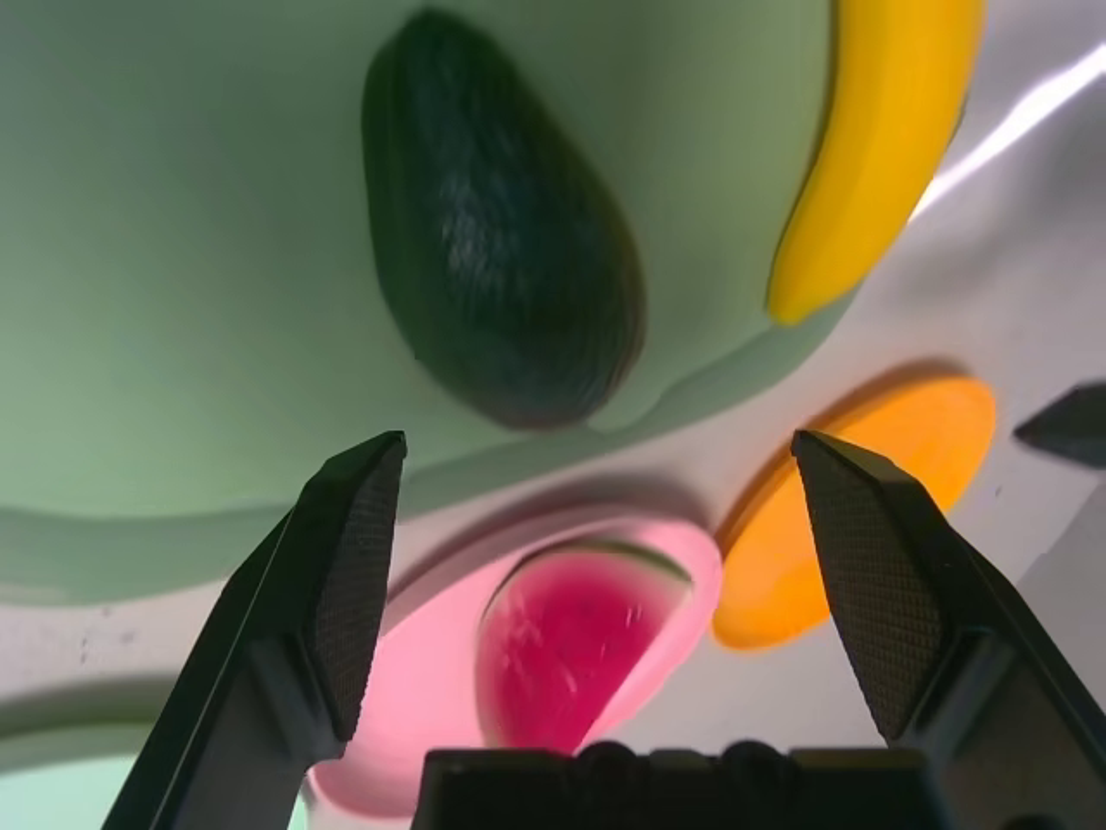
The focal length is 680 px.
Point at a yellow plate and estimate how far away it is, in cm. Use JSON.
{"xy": [930, 424], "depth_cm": 34.3}
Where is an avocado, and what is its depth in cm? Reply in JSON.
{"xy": [508, 272], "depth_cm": 13.8}
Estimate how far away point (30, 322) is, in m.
0.148
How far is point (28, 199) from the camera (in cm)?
13.6
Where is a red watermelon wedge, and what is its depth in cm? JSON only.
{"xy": [571, 623], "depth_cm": 26.8}
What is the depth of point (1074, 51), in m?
0.238
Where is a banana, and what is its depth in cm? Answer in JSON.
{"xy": [904, 51], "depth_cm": 17.7}
